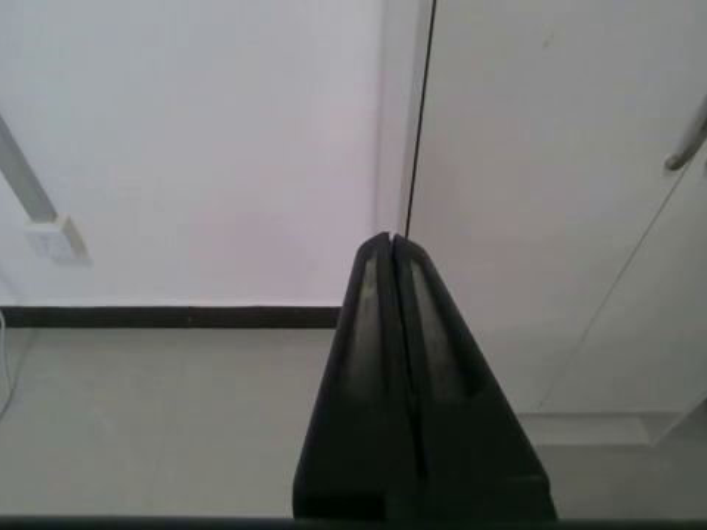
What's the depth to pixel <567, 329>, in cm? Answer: 53.8
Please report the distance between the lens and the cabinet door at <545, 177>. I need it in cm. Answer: 38.3
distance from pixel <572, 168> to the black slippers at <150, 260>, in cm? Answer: Black slippers not found.
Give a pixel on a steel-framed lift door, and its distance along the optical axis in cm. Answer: No steel-framed lift door in this image.
